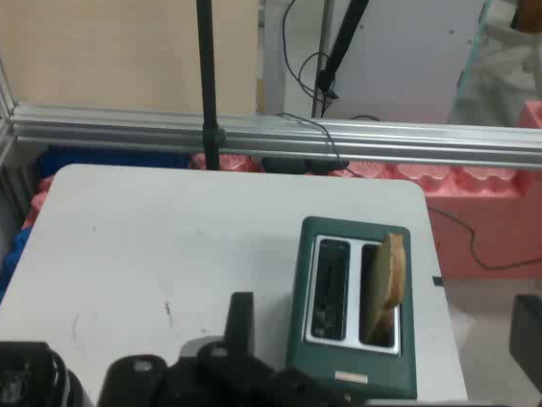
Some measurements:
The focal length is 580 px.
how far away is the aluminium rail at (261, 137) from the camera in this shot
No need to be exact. approximately 1057 millimeters
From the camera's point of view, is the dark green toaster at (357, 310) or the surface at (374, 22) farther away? the surface at (374, 22)
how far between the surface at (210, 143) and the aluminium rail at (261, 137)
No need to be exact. approximately 96 millimeters
